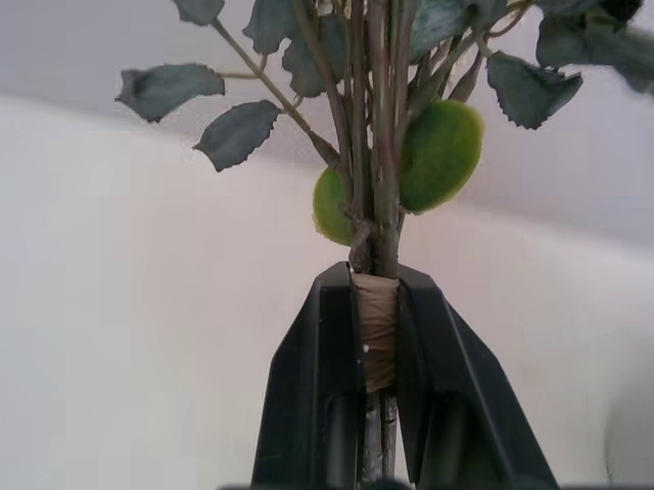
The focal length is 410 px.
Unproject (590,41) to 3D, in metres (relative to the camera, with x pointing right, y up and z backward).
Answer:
(0.057, 0.045, -0.087)

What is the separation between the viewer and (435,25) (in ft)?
0.28

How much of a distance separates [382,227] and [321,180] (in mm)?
32

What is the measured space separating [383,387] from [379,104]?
0.06m

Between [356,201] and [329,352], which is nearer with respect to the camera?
[329,352]

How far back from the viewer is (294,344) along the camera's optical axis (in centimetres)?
6.9

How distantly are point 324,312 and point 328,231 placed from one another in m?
0.04

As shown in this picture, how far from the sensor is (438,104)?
0.304 ft

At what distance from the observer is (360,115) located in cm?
9.1

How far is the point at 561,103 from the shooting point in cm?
9.7

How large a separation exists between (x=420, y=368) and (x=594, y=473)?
16.5 cm

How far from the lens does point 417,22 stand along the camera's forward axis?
8.4cm

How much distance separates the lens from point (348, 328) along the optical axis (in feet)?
0.23

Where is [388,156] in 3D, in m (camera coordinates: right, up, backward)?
(0.013, 0.020, -0.088)

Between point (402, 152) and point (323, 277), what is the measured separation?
33mm

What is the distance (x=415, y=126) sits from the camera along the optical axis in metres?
0.09

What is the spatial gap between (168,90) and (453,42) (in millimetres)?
75

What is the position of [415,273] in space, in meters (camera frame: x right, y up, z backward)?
(0.019, -0.006, -0.089)

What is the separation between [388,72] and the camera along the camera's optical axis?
0.09 meters

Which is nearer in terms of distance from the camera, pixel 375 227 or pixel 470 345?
pixel 470 345
